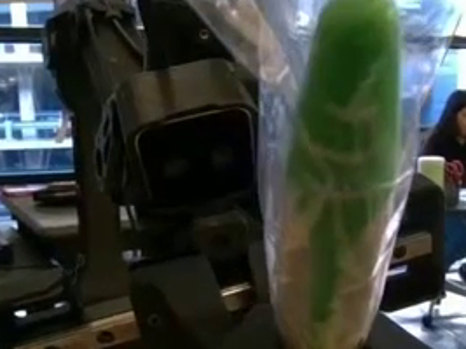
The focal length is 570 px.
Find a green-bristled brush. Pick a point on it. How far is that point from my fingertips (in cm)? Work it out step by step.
Where the fingertips would meet: at (319, 322), depth ~ 10.9 cm
Green-bristled brush: at (344, 163), depth ~ 7.0 cm
Forward = object depth - fingertip depth = 7.0 - 10.9 = -3.9 cm
Right of the fingertips ~ -0.1 cm
Down from the fingertips ~ -2.6 cm
Distance = sqrt(forward**2 + right**2 + down**2) = sqrt((-3.9)**2 + (-0.1)**2 + (-2.6)**2) = 4.7 cm
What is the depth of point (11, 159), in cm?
326.6
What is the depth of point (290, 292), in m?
0.084
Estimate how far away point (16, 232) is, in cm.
116.2
